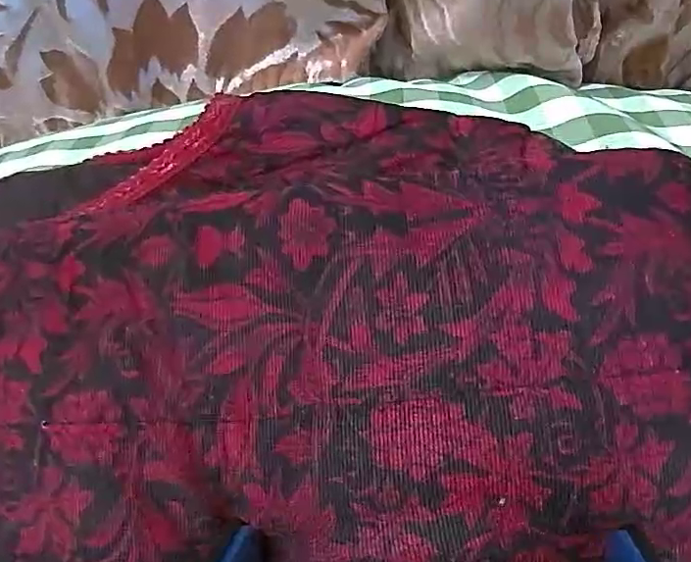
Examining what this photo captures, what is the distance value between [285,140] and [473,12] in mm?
115

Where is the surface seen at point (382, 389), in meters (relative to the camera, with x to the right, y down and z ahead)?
(0.007, 0.022, 0.121)

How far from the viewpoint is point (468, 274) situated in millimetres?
131

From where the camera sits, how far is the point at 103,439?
0.423ft

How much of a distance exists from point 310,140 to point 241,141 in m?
0.023

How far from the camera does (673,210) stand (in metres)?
0.127

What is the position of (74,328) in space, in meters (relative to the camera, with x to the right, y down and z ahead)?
(-0.071, 0.010, 0.147)

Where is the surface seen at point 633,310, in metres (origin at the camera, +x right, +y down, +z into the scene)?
(0.062, 0.005, 0.120)

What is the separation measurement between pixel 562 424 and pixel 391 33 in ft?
0.772

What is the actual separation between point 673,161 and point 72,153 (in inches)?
9.63

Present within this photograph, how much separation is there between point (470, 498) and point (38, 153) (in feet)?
0.864

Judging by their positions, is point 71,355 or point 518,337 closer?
point 518,337

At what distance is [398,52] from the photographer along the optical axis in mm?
291

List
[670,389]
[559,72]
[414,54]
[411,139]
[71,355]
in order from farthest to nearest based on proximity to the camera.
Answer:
[414,54], [559,72], [411,139], [71,355], [670,389]

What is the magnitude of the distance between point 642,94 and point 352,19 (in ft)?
0.477

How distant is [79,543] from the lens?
0.116m

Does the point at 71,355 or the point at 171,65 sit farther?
the point at 171,65

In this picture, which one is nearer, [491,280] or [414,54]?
[491,280]

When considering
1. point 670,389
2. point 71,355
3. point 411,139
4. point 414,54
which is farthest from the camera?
point 414,54

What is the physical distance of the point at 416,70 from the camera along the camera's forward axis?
0.943 ft

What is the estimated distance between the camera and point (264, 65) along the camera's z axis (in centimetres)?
32.0

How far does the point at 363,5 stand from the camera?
0.283 m

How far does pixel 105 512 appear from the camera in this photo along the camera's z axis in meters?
0.119
